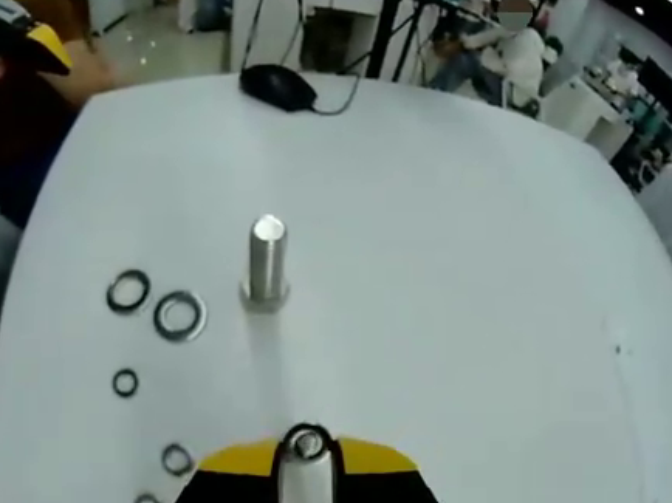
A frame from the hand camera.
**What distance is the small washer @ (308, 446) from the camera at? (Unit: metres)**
0.117 m from the camera.

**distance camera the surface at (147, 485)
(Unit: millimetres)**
The depth is 125 mm.

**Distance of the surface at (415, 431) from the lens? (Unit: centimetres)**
That's 18.0 cm.

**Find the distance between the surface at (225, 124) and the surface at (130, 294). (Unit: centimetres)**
roughly 22.1 cm

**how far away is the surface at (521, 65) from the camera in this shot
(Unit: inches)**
60.8 in or so.

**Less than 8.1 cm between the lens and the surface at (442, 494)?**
nope

